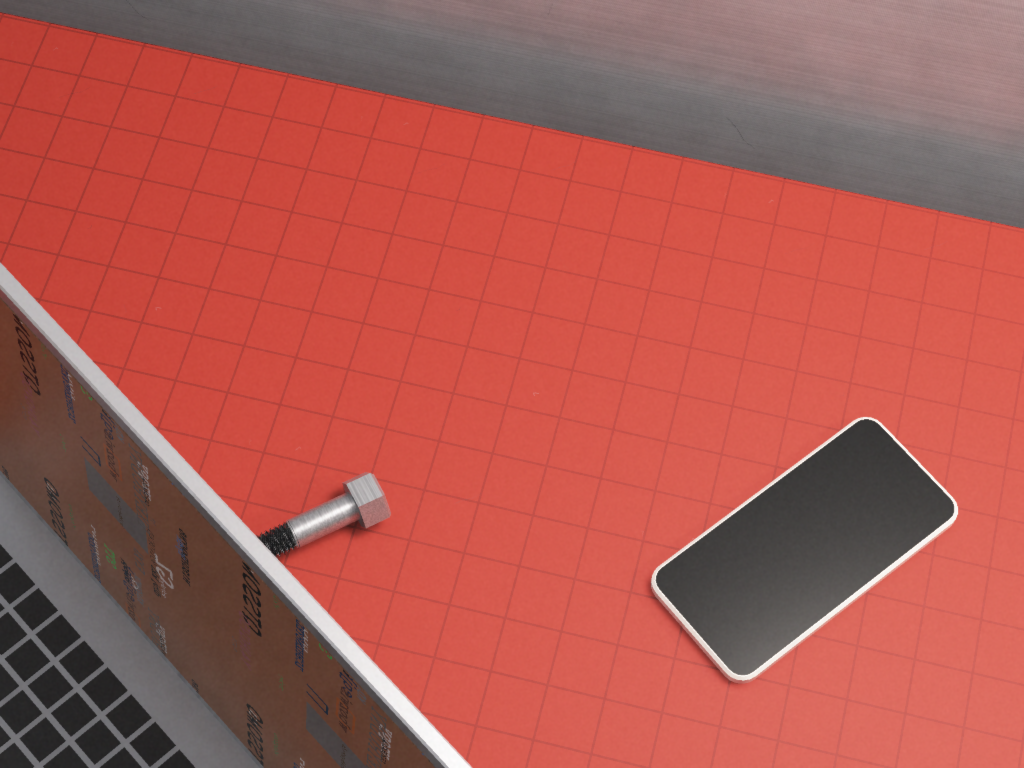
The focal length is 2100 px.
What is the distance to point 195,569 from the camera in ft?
2.97

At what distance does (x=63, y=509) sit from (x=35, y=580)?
58mm

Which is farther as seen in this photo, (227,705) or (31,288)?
(31,288)

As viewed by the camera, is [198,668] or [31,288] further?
[31,288]

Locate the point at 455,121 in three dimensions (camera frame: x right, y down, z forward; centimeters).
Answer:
(-3.2, -15.0, 120.5)

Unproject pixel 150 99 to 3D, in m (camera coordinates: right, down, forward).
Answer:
(-0.208, -0.164, 1.212)

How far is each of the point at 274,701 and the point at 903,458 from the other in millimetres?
367

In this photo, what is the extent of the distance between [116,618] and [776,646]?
33.0 cm

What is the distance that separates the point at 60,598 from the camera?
1.06 metres

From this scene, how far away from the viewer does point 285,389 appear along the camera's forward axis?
112.6 cm

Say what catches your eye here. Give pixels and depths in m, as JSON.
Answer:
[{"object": "bolt", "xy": [331, 515], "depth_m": 1.071}]

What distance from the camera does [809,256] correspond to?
1164 mm

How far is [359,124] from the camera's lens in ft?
3.95

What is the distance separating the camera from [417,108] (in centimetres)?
120.9

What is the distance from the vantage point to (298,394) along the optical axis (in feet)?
3.69

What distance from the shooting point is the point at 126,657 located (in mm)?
1044

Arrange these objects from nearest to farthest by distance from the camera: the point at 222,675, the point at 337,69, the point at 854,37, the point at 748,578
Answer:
the point at 222,675, the point at 748,578, the point at 854,37, the point at 337,69

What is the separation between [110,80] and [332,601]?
1.154ft
